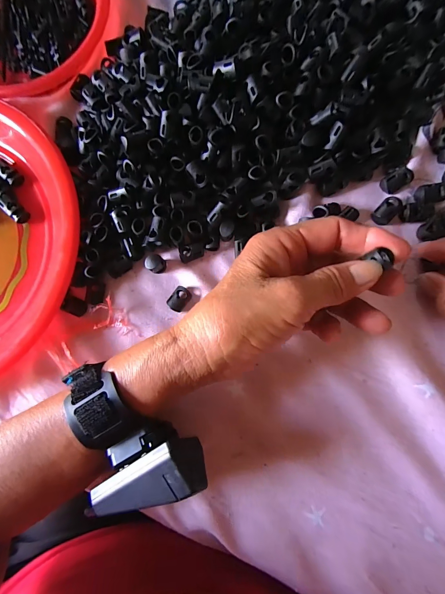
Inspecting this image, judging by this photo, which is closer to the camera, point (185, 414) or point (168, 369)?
point (168, 369)

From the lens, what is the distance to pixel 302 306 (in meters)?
0.160

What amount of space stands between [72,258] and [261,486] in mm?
219

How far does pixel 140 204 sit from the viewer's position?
23.4 cm

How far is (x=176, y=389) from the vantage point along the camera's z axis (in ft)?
0.568

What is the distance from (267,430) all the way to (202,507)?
0.232 ft

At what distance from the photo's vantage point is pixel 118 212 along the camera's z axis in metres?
0.231

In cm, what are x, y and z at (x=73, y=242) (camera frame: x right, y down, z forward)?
(-11.8, -4.2, 22.1)

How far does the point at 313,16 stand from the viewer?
0.248 metres

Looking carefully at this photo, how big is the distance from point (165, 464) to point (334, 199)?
0.227 m

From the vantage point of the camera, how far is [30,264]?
241 millimetres

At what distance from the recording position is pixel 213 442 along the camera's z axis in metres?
0.221

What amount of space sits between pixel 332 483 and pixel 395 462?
0.046 metres

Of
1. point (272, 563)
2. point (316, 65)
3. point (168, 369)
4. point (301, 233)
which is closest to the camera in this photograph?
point (168, 369)

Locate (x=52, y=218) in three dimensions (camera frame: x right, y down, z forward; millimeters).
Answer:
(-148, -67, 243)

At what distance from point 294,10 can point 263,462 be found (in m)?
0.346

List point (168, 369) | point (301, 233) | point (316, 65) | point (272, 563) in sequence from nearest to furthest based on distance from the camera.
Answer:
point (168, 369) < point (301, 233) < point (272, 563) < point (316, 65)

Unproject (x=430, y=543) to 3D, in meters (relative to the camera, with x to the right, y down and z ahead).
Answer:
(0.137, 0.166, 0.217)

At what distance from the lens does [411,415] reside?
0.751 feet

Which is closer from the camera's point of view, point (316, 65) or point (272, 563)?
point (272, 563)

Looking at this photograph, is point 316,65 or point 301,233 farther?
point 316,65

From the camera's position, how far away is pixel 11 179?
0.242 metres

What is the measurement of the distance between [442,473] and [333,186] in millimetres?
220
